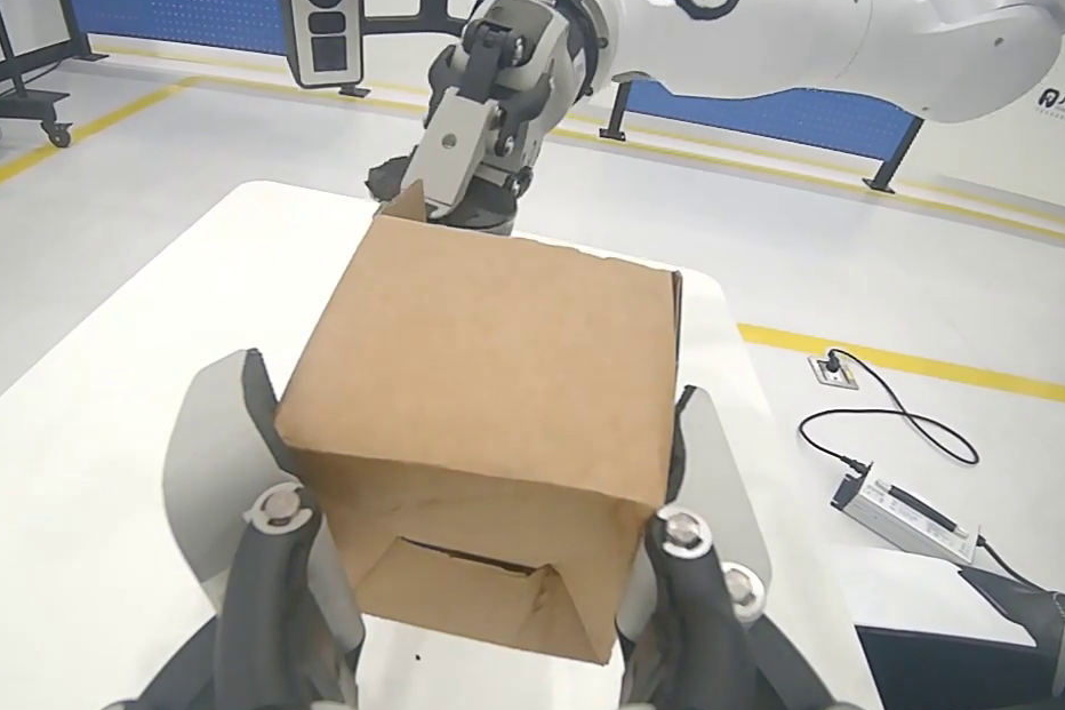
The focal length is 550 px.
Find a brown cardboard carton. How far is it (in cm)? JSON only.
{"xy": [477, 412], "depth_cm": 10.9}
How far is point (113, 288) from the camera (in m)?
1.440
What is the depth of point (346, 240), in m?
0.590
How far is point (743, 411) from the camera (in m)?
0.491
